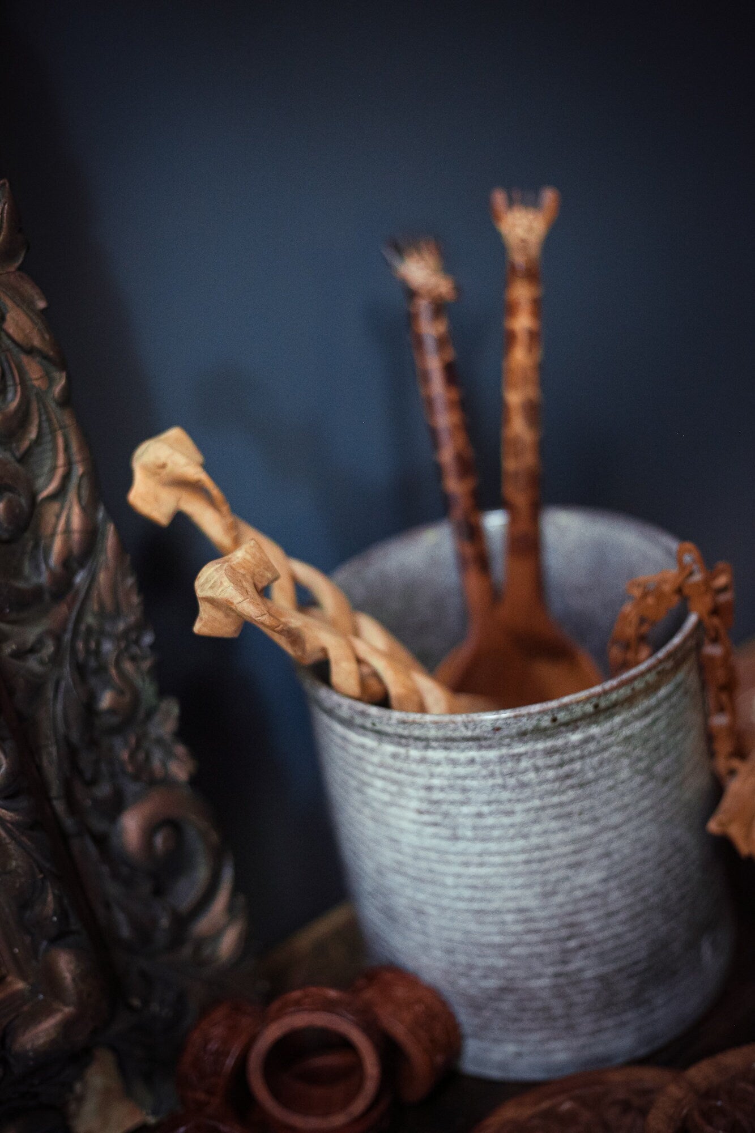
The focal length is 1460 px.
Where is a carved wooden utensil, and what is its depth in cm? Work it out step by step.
Pixel: (521, 601)
Edges: (517, 198), (526, 701)
Size in the image = √((526 - 517)² + (701 - 198)²) = 503 px
Real size ≈ 19.6 cm
Depth = focal length · real size / size in the image = 1460 · 19.6 / 503 = 56.9 cm
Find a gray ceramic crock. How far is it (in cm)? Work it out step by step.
Pixel: (535, 816)
Edges: (490, 516), (585, 1065)
Size in the image = √((585 - 490)² + (1065 - 516)²) = 557 px
Real size ≈ 19.4 cm
Depth = focal length · real size / size in the image = 1460 · 19.4 / 557 = 50.9 cm
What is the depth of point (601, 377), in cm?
67.3
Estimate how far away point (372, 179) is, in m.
0.584
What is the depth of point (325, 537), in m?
0.608
